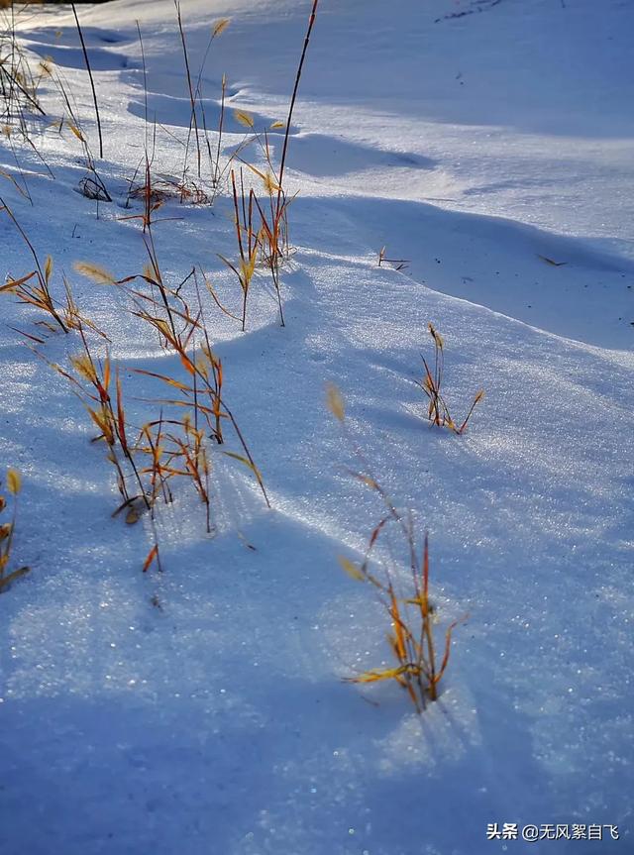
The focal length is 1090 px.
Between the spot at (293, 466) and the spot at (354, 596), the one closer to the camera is the spot at (354, 596).
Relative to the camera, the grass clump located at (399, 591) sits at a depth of 94.7 centimetres.
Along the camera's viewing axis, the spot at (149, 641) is 89.0 centimetres out.
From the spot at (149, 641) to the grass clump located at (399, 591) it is 21.9 centimetres.
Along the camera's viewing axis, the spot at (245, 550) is 97.5 centimetres out.
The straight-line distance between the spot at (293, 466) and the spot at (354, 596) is 18.9 centimetres.
